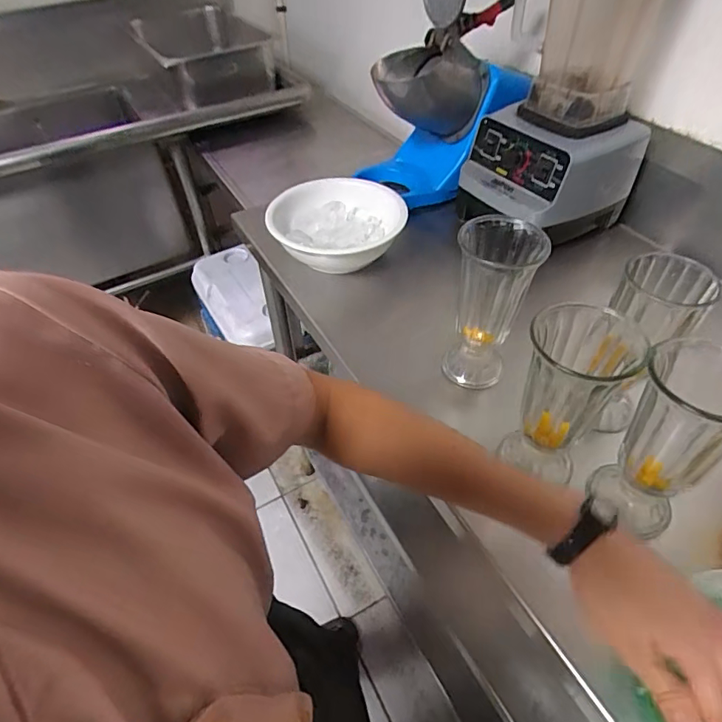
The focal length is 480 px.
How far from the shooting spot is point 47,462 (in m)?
0.176

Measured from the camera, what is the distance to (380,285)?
29.55 inches

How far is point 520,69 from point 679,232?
15.64 inches

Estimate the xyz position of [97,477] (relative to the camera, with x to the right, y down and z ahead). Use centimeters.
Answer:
(-10.3, 4.6, 18.9)

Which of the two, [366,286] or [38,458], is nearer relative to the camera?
[38,458]

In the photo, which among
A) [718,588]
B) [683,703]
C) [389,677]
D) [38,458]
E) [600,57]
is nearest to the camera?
[38,458]

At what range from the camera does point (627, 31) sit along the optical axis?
62.9 centimetres

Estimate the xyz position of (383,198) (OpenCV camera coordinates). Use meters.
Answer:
(0.036, -0.261, 0.773)

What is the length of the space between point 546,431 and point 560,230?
0.424 metres

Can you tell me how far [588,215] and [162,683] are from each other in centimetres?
77.3

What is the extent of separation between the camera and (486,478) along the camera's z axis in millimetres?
334

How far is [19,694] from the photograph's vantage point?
0.140 metres

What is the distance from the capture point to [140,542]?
198 mm

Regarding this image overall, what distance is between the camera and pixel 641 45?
2.162 ft

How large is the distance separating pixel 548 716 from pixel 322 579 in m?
0.739

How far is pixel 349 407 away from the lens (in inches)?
14.66

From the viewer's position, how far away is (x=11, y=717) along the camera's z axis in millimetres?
135

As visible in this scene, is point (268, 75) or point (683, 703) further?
point (268, 75)

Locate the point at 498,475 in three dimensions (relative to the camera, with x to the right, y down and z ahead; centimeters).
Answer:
(9.4, 7.9, 33.0)

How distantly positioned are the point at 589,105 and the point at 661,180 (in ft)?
0.672

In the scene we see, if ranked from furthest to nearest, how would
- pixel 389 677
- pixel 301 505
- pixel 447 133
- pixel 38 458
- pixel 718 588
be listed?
1. pixel 301 505
2. pixel 389 677
3. pixel 447 133
4. pixel 718 588
5. pixel 38 458

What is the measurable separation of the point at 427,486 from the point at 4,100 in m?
2.286

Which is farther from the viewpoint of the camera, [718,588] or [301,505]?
[301,505]
